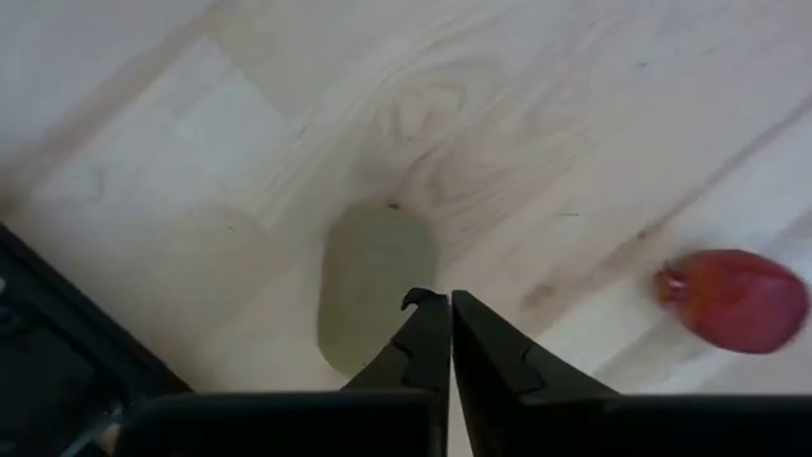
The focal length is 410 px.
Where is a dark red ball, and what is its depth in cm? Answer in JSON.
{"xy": [735, 301], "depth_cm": 16.5}
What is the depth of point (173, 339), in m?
0.19
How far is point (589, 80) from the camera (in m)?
0.17
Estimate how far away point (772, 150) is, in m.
0.19
